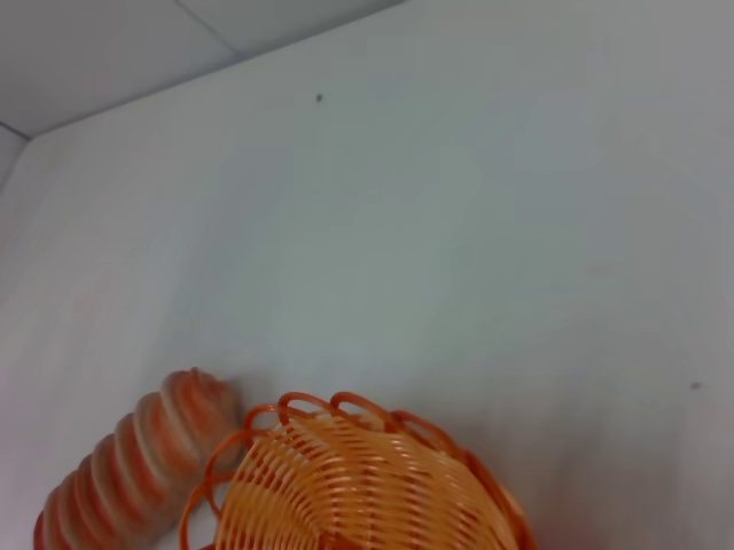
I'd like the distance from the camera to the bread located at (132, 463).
36.0cm
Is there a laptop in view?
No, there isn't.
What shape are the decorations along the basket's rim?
Rounded loops
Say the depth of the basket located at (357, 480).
27.3cm
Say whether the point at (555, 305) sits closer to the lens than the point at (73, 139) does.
yes
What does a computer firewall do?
Filters network traffic
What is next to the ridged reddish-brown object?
A woven basket is next to it, on its right.
